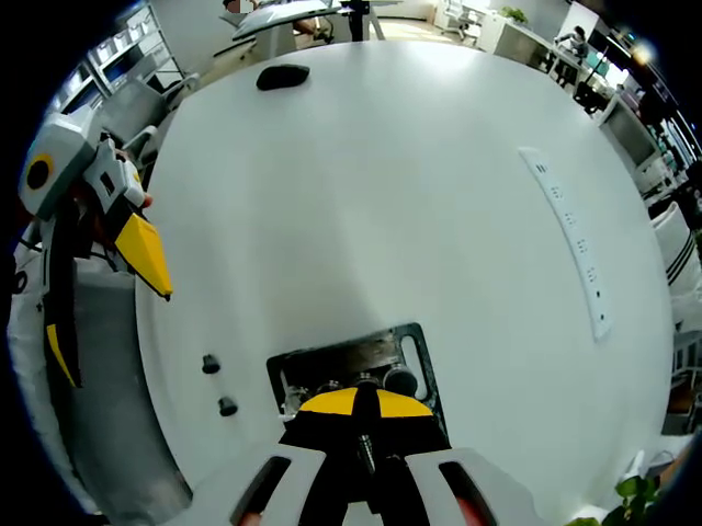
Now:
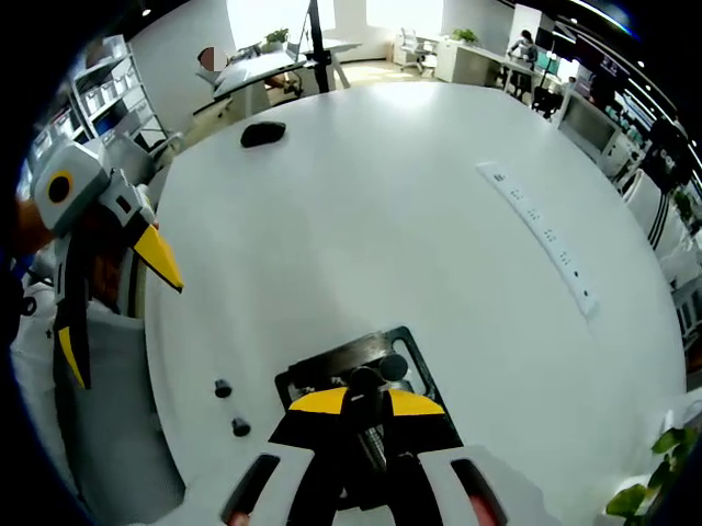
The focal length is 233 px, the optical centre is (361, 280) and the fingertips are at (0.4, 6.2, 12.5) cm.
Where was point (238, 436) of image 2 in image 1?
[225, 416]
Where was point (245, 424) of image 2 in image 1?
[232, 405]
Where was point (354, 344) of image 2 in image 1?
[361, 345]
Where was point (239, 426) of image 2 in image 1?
[227, 407]
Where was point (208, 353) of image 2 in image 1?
[203, 329]
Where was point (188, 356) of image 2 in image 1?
[178, 327]
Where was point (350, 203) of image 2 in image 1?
[375, 169]
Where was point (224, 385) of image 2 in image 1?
[212, 361]
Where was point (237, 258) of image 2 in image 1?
[242, 225]
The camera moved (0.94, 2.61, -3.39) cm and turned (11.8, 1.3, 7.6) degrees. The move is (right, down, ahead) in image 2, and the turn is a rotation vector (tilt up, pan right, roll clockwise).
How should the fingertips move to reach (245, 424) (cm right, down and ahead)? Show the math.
Same point in image 1: (232, 405)
Lens distortion: significant, but it mostly cancels in the depth
With the camera's turn undone = (232, 405) rotated by (-11.8, -1.3, -7.6) degrees = (228, 499)
Shift in y = 499 - 424 = 75 px
Pixels from centre = 499 - 280 = 219 px
Depth = (focal length * move down - pixels from centre * move ahead) / shift = (233 * 2.61 - 219 * (-3.39)) / 75 = (608.13 - (-742.41)) / 75 = 1350.54 / 75 = 18.0 cm
Right of the camera ~ -11.7 cm
Down from the camera ~ 14.5 cm
Offset = (right, down, depth) - fingertips = (-11.7, 14.5, 18.0) - (0.4, 6.2, 12.5) = (-12.1, 8.3, 5.5) cm
Would closing now pinch that exact spot? no
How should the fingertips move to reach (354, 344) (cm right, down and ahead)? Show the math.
Same point in image 1: (361, 345)
Lens distortion: small
With the camera's turn undone = (361, 345) rotated by (-11.8, -1.3, -7.6) degrees = (368, 400)
Shift in y = 400 - 344 = 56 px
Pixels from centre = 400 - 280 = 120 px
Depth = (focal length * move down - pixels from centre * move ahead) / shift = (233 * 2.61 - 120 * (-3.39)) / 56 = (608.13 - (-406.8)) / 56 = 1014.93 / 56 = 18.1 cm
Right of the camera = (x - centre x) * depth / focal length = (354 - 361) * 18.1 / 233 = -0.5 cm
Down from the camera = (y - centre y) * depth / focal length = (344 - 280) * 18.1 / 233 = 5.0 cm
Offset = (right, down, depth) - fingertips = (-0.5, 5.0, 18.1) - (0.4, 6.2, 12.5) = (-0.9, -1.2, 5.6) cm
Would closing now pinch that exact spot? no
